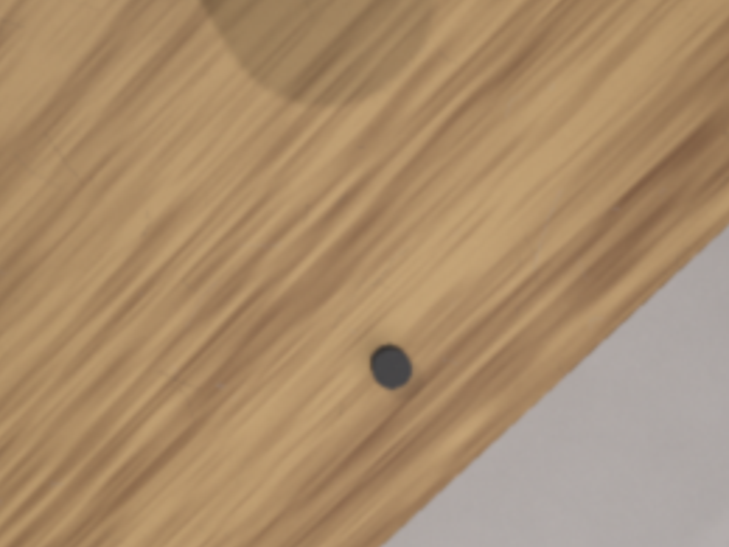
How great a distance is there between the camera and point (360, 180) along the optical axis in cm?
40.5

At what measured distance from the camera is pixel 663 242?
418 millimetres

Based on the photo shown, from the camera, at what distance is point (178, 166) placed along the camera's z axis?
15.69 inches

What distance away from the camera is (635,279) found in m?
0.419

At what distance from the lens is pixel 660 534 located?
1111 mm

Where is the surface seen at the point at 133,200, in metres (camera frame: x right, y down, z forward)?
(-0.105, -0.033, 0.398)

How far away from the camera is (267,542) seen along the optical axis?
16.41 inches

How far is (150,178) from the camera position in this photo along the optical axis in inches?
15.67

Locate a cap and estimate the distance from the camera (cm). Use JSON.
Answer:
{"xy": [391, 366], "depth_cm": 39.7}

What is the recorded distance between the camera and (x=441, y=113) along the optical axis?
0.405 meters
